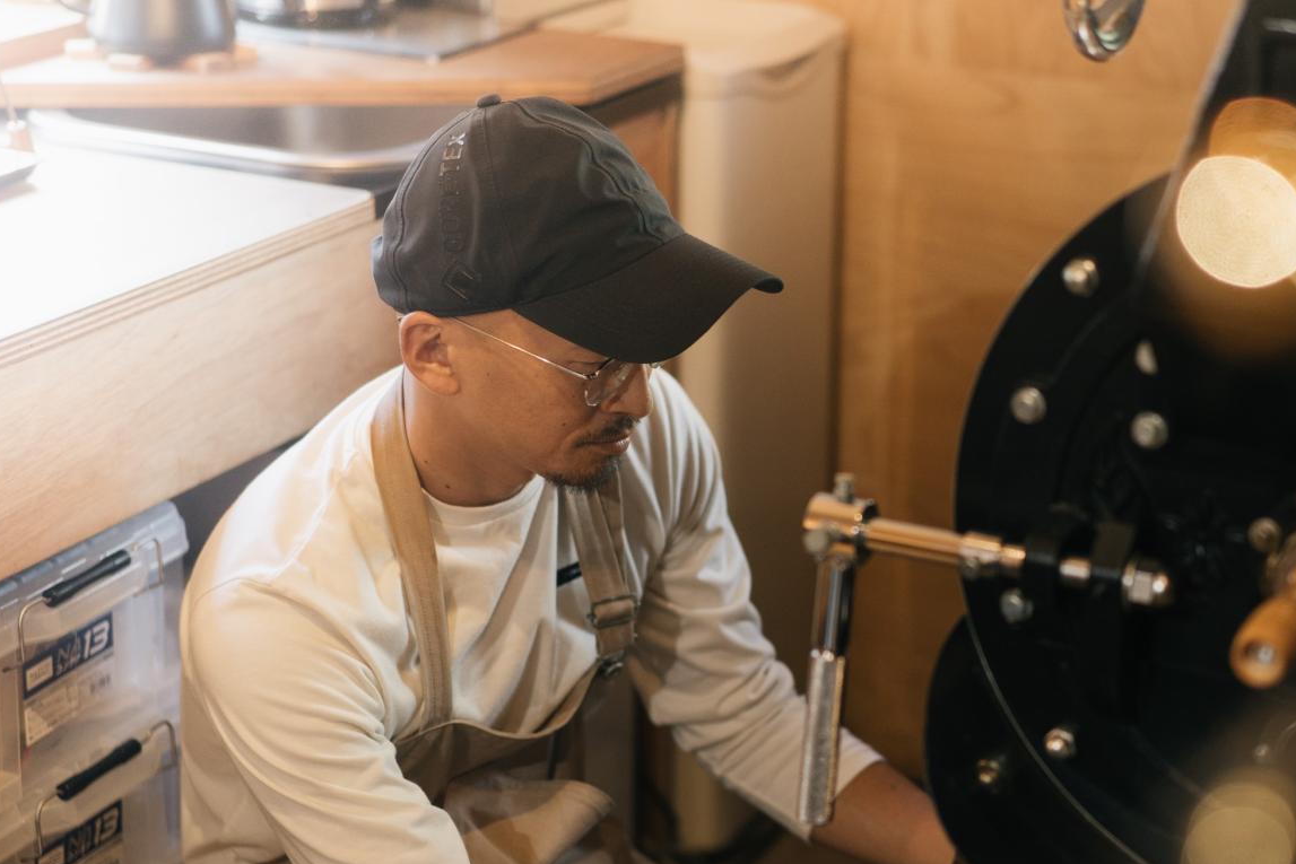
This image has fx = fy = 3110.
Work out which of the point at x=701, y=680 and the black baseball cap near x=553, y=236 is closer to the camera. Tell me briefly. The black baseball cap near x=553, y=236 is closer to the camera.
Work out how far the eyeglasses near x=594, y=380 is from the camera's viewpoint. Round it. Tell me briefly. 7 ft or so.
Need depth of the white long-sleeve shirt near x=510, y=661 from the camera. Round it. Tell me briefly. Roughly 7 ft.
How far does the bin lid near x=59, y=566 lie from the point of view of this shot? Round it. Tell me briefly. It's roughly 8 ft from the lens.
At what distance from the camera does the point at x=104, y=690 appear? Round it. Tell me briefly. Roughly 8 ft.
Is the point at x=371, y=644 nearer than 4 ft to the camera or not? No
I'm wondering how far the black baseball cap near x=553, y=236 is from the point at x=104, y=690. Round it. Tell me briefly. 2 ft or so.
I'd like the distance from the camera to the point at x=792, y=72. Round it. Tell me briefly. 10 ft, roughly.
